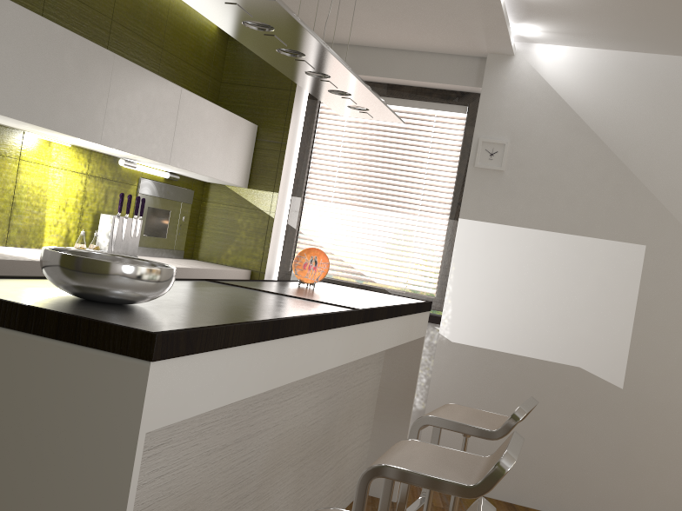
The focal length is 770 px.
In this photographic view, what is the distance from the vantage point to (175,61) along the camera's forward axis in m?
4.77

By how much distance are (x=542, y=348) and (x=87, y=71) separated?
2922 millimetres

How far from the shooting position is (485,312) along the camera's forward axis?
184 inches

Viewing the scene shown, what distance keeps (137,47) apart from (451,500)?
2.96 m

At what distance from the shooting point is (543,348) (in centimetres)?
457

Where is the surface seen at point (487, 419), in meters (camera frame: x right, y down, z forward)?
(0.61, 0.69, 3.21)

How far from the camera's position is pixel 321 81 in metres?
3.07

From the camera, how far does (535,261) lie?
4.60m

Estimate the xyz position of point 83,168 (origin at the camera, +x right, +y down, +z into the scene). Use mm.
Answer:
(-1355, -459, 4080)

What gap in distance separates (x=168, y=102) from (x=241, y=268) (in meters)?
1.43

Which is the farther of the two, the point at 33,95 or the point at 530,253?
the point at 530,253

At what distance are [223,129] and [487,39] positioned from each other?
1674mm

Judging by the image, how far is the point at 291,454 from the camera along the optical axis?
3010 mm

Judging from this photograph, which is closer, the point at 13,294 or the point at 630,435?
the point at 13,294

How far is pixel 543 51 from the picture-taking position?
464 cm

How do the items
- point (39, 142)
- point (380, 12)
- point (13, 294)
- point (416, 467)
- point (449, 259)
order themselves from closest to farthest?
point (13, 294), point (416, 467), point (39, 142), point (380, 12), point (449, 259)

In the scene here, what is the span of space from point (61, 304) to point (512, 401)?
3466mm

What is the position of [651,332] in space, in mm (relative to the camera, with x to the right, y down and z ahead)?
(1787, 442, 4404)

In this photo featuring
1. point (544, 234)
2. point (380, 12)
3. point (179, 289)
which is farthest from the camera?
point (544, 234)

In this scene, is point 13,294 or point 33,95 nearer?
point 13,294

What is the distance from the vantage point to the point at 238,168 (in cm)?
509

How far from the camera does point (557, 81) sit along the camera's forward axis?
4.61 meters

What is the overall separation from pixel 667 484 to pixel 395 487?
5.12 feet
